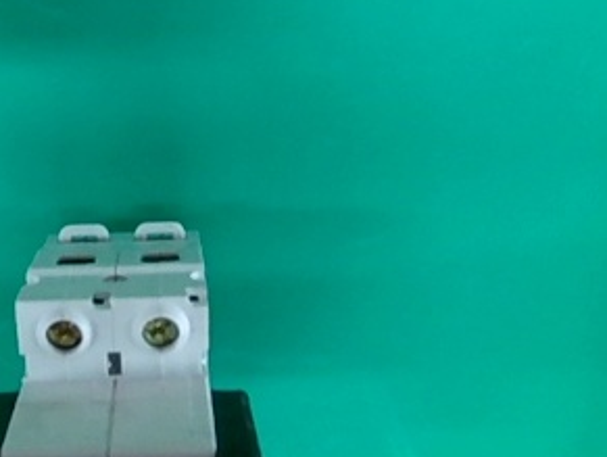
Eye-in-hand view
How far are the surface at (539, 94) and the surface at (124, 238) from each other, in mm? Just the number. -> 104
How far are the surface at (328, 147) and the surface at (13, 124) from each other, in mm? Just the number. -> 76
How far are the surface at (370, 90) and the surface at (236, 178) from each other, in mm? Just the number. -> 38
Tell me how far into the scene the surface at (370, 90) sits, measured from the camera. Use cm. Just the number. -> 19.4
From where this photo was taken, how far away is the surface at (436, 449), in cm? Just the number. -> 23.7
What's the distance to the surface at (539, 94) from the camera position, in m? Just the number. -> 0.201
